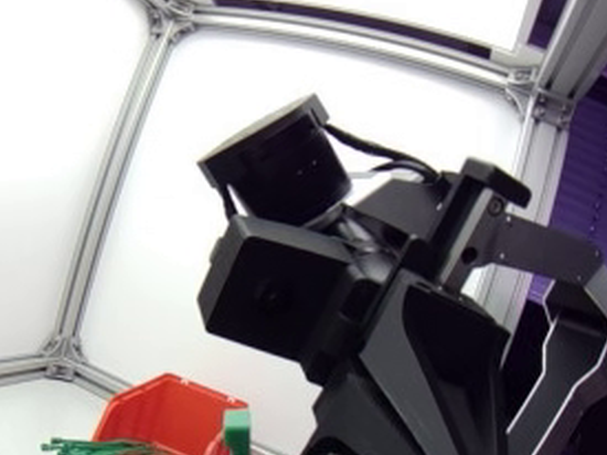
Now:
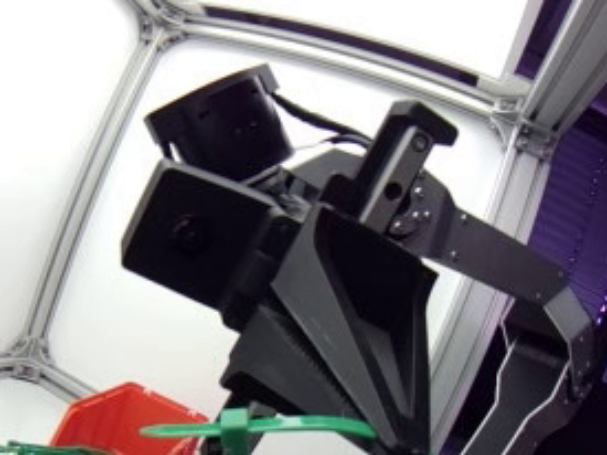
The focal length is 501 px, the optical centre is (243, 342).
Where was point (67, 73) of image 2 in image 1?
[81, 72]
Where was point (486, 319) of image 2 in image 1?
[518, 285]
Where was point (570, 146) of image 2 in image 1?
[584, 116]
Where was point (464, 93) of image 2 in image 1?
[478, 67]
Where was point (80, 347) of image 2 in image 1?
[113, 343]
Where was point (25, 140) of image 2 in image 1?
[44, 140]
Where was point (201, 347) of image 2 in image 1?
hidden
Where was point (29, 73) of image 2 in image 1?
[44, 74]
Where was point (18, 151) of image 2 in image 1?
[38, 152]
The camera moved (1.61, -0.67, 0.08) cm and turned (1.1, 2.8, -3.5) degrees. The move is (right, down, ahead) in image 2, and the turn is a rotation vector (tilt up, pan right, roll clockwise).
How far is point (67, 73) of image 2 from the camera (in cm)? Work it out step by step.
Same point in image 1: (81, 72)
Lens distortion: too large to triangulate
Depth ≈ 74.8 cm
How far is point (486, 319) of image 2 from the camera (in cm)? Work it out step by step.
Same point in image 1: (518, 285)
Lens distortion: too large to triangulate
Depth ≈ 68.8 cm
